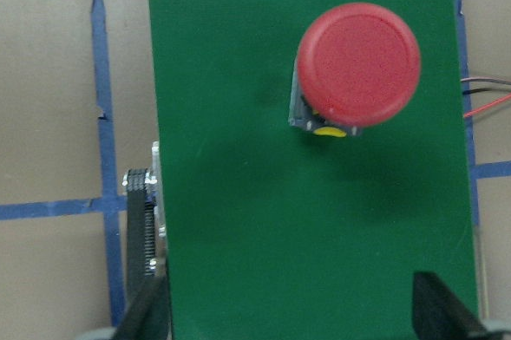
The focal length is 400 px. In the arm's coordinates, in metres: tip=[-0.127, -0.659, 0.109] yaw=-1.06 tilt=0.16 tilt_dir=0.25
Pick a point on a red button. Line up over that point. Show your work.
Red button: at (358, 51)
Where the gripper would land: (279, 261)
Gap right in the picture: about 0.022 m
Gap up in the picture: about 0.084 m
Picture right, in the arm's axes = (cos(yaw), sin(yaw)) = (cos(-1.06), sin(-1.06)) = (0.489, -0.872)
Picture up, in the arm's axes = (-sin(yaw), cos(yaw)) = (0.872, 0.489)
Move = gap right * picture right + gap up * picture up = 0.022 * (0.489, -0.872) + 0.084 * (0.872, 0.489) = (0.084, 0.022) m
Goal = tip + move = (-0.127, -0.659) + (0.084, 0.022) = (-0.043, -0.637) m
Length of the move = sqrt(0.084^2 + 0.022^2) = 0.087 m
Already lined up (within 0.02 m)? 0.087 >= 0.02, so no
